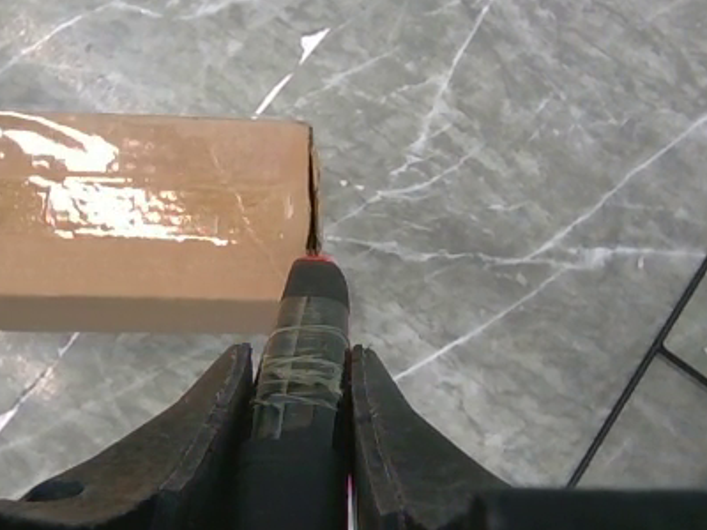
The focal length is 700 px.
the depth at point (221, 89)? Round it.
Roughly 17 inches from the viewpoint.
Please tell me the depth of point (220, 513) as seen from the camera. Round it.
Approximately 4 inches.
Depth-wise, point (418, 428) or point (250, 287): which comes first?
Point (418, 428) is closer to the camera.
